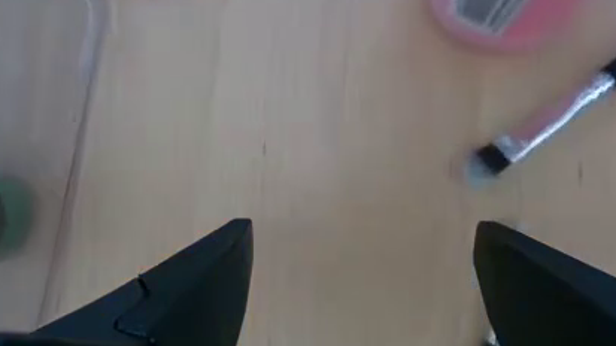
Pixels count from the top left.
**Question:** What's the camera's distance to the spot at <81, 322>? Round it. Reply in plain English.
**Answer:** In camera coordinates, the spot at <81, 322> has a depth of 6 centimetres.

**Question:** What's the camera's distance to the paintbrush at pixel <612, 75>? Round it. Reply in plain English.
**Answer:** In camera coordinates, the paintbrush at pixel <612, 75> has a depth of 15 centimetres.

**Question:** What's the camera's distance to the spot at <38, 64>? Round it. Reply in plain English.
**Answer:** In camera coordinates, the spot at <38, 64> has a depth of 18 centimetres.

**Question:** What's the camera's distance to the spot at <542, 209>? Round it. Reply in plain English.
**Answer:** In camera coordinates, the spot at <542, 209> has a depth of 15 centimetres.

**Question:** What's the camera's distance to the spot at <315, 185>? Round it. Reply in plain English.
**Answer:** In camera coordinates, the spot at <315, 185> has a depth of 16 centimetres.

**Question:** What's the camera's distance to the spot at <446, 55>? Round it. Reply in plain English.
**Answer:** In camera coordinates, the spot at <446, 55> has a depth of 16 centimetres.

